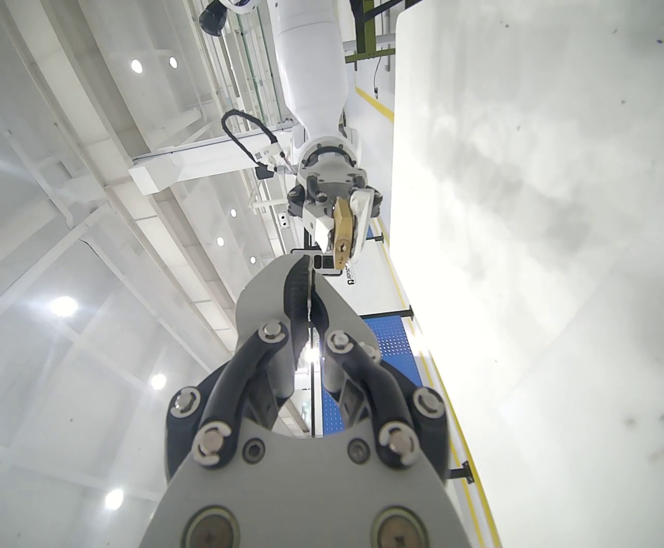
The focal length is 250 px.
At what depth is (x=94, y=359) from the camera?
2.816m

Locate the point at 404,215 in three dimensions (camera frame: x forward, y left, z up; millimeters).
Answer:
(608, -224, 152)

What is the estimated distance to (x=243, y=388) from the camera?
72 millimetres

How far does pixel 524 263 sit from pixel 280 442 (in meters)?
0.287

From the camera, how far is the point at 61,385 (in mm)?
2457

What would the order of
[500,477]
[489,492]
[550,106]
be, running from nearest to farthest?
[550,106] < [500,477] < [489,492]

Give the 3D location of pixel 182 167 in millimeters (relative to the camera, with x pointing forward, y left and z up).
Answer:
(3308, 1785, 1478)

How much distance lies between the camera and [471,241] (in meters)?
0.330

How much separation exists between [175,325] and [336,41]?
4.598 meters

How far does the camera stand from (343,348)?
3.41 inches

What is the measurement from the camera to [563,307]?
197 mm

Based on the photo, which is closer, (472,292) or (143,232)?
(472,292)

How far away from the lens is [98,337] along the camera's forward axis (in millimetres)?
2892

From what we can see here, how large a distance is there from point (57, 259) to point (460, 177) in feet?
12.261

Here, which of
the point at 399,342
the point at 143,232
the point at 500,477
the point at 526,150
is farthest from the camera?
the point at 143,232

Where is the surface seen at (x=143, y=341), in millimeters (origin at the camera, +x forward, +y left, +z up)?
(3467, 2443, -932)

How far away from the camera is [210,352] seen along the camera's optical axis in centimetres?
482.6

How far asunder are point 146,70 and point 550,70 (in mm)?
5453

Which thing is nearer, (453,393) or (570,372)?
(570,372)

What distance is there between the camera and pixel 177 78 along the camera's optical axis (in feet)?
13.556

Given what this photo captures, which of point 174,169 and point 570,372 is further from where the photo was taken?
point 174,169

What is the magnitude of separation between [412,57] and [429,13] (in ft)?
0.292

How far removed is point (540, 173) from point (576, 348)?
151mm
